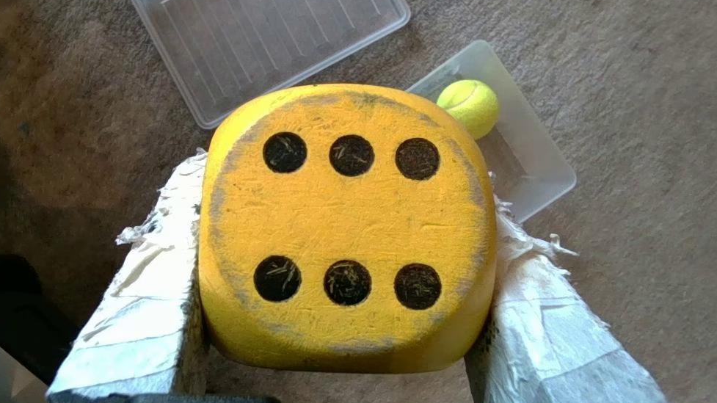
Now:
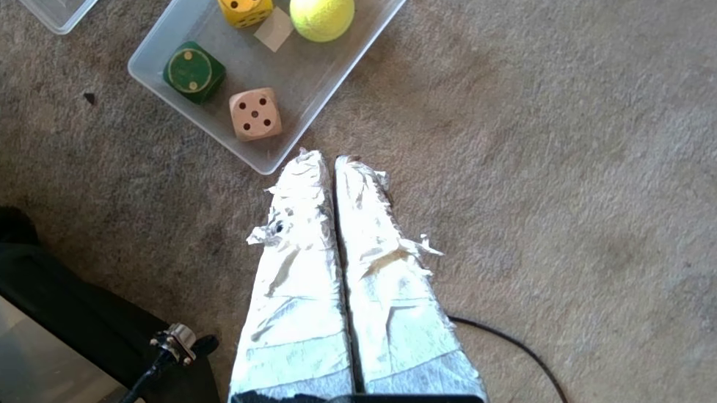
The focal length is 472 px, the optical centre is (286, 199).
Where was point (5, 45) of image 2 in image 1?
[146, 118]
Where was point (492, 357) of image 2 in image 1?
out of view
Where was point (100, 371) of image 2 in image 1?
out of view
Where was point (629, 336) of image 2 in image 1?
out of view
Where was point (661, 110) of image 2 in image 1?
out of view
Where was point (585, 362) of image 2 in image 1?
out of view
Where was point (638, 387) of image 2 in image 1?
out of view
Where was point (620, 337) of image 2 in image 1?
out of view
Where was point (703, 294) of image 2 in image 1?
out of view
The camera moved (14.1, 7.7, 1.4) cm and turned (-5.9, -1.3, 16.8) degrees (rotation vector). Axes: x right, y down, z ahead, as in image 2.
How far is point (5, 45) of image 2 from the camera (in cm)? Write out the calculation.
Same point in image 1: (146, 118)
Lens distortion: small
Corrected for the turn = (146, 118) rotated by (5.9, 1.3, -16.8) degrees = (130, 112)
Parallax in x = 130 - 5 = 125 px
Pixels from centre = 130 - 286 = -156 px
Depth = (focal length * move right - pixels from centre * move ahead) / parallax = (472 * 14.1 - (-156) * 1.4) / 125 = (6655.2 - (-218.4)) / 125 = 6873.6 / 125 = 55.0 cm
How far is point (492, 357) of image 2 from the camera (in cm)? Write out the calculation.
Same point in image 1: out of view, so can't triangulate
Depth: about 60.7 cm
